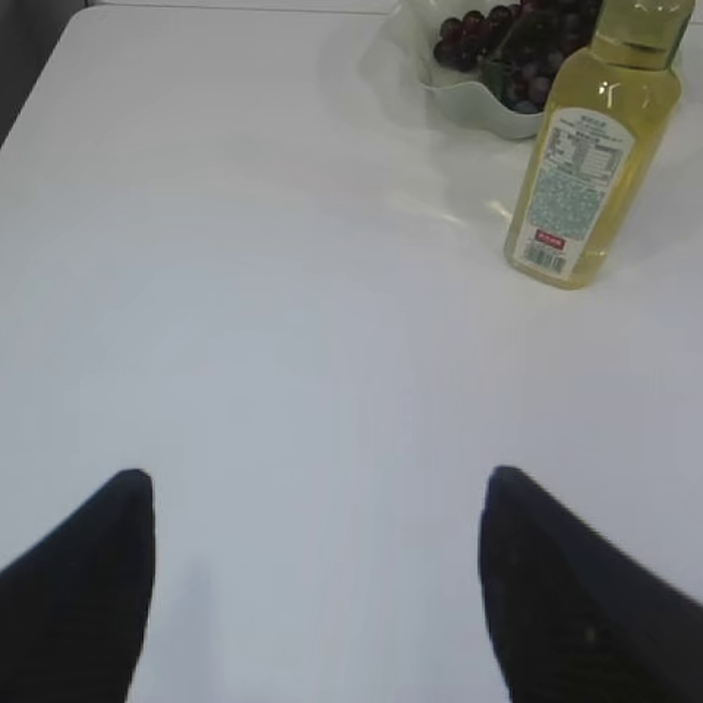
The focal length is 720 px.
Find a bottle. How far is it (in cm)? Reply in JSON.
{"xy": [614, 98], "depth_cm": 34.6}
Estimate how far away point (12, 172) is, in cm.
53.2
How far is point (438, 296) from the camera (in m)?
0.449
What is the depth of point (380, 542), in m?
0.351
